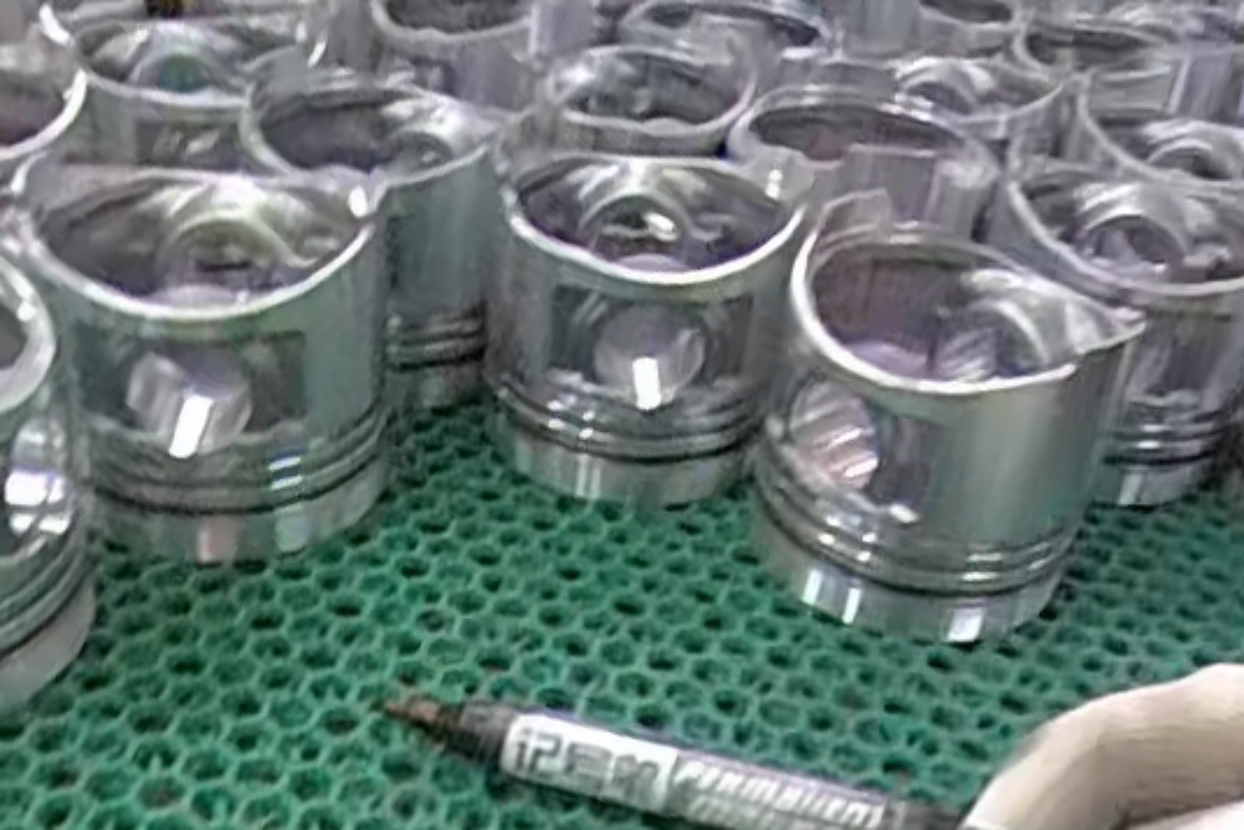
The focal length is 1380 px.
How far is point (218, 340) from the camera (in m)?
0.336
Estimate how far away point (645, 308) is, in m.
0.375
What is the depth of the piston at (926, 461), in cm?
37.9
